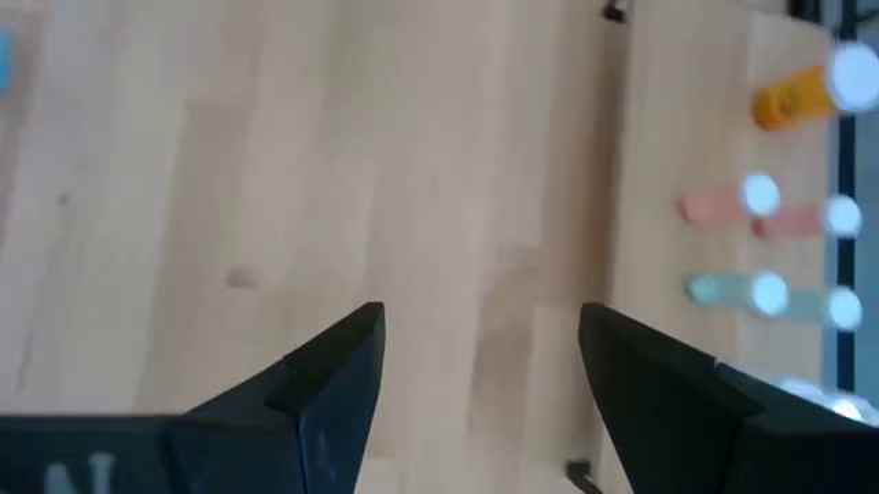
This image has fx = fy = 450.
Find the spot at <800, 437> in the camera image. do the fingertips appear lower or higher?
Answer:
higher
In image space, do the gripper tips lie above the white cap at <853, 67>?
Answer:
no
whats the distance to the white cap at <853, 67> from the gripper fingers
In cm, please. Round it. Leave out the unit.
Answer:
37
